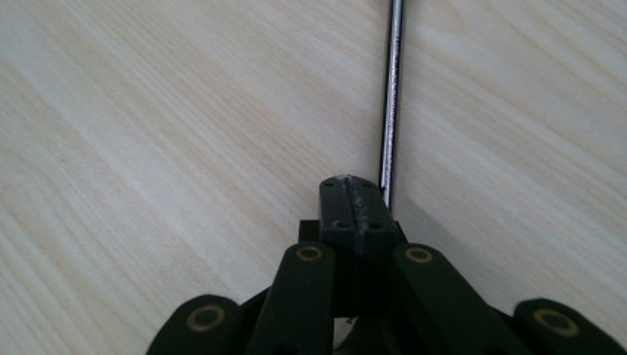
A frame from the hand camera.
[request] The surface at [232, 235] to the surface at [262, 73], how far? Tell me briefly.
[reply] The surface at [232, 235] and the surface at [262, 73] sit about 6.5 cm from each other.
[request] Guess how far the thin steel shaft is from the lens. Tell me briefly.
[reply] In this image, the depth of the thin steel shaft is roughly 12.1 cm.
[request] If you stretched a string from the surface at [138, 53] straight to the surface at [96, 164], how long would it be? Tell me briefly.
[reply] The Euclidean distance from the surface at [138, 53] to the surface at [96, 164] measures 4.9 cm.
